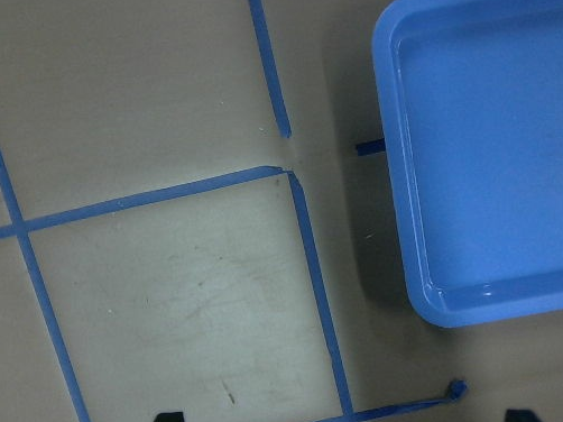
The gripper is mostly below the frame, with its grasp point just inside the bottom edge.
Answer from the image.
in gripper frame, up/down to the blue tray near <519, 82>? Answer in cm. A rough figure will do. up 15 centimeters
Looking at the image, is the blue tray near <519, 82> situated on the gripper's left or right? right
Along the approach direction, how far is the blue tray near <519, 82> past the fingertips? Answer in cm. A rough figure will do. about 28 centimeters
